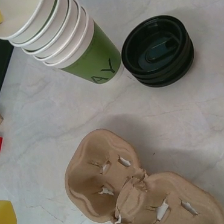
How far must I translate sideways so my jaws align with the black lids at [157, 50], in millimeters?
36 millimeters right.

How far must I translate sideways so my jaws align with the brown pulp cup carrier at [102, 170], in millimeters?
41 millimeters left.

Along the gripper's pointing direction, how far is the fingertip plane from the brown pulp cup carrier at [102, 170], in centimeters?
Around 21.2 centimeters.

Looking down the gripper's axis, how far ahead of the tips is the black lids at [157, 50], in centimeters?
Around 26.3 centimeters.

